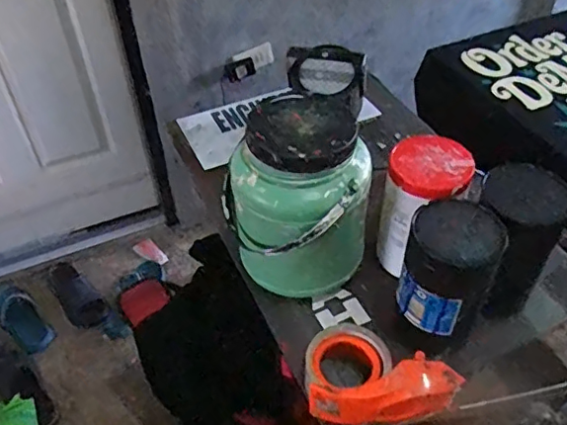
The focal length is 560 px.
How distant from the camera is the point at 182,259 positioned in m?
2.14

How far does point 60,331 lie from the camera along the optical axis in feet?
6.25

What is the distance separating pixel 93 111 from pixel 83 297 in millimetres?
656

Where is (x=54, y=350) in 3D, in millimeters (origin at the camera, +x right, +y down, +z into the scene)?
(-753, 454, 1860)

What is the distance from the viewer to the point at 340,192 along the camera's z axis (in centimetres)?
60.8

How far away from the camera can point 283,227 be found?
631 mm

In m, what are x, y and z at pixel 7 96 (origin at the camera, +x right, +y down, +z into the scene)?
(-0.931, -0.391, 1.904)

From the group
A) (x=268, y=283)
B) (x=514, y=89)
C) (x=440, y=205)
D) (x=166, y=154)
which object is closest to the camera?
(x=440, y=205)

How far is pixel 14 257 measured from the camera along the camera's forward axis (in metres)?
2.00

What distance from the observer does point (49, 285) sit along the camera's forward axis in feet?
6.54

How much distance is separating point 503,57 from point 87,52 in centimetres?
137.1

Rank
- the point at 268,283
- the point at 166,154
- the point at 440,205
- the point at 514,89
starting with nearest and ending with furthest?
1. the point at 440,205
2. the point at 268,283
3. the point at 514,89
4. the point at 166,154

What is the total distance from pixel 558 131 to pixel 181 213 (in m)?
1.49

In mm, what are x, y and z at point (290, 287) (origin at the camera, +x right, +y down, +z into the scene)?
(9, 93, 707)

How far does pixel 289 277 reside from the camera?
693 mm

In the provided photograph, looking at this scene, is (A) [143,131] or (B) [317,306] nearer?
(B) [317,306]

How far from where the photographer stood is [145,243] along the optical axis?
2044 mm

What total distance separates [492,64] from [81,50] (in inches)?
53.80

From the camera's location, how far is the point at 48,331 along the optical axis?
6.223 ft

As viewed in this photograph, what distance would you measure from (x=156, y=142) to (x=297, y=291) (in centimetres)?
150.9

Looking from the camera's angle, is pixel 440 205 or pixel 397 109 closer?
pixel 440 205

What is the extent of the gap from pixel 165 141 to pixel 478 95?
4.220ft

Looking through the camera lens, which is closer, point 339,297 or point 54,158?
point 339,297
